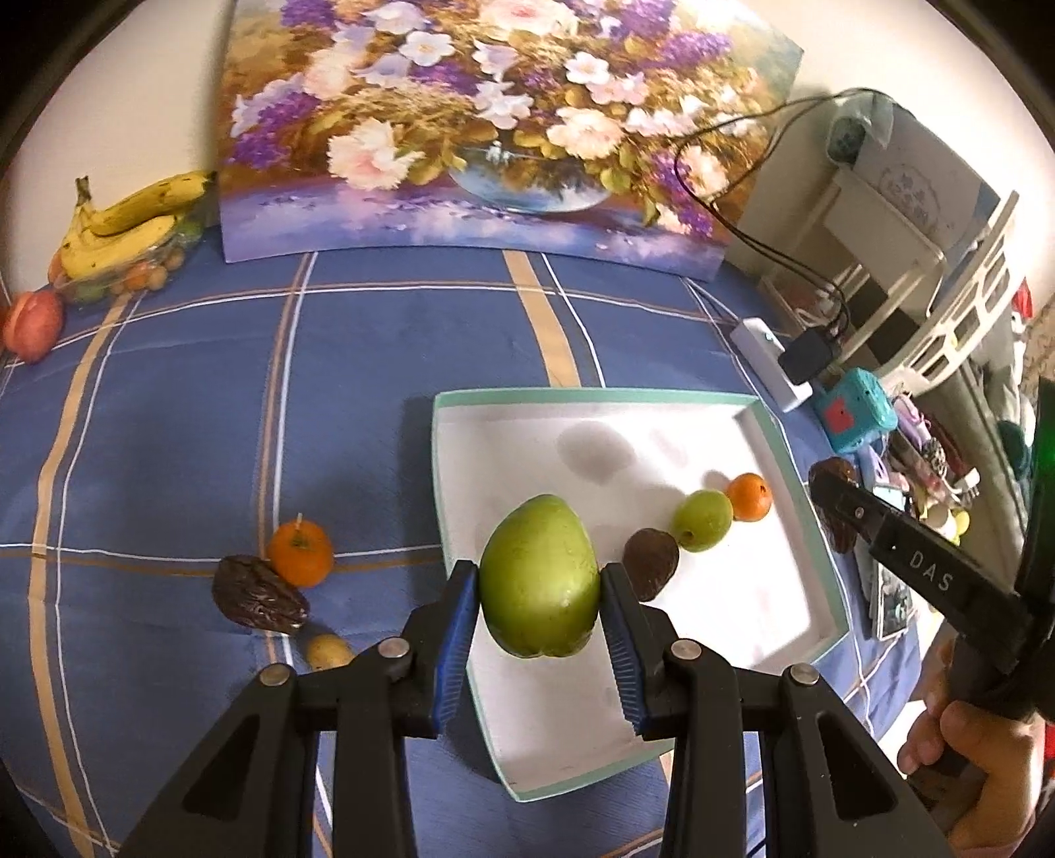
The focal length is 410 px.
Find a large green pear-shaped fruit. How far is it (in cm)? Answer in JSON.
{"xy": [538, 561], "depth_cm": 10.2}
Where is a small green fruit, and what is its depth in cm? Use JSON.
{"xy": [702, 519], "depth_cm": 23.9}
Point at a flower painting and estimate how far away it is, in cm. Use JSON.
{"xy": [488, 125], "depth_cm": 26.9}
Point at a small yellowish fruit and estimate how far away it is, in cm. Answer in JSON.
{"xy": [327, 649], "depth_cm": 16.0}
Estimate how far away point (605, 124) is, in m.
0.287
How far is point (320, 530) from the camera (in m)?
0.188
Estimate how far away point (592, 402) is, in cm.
28.2
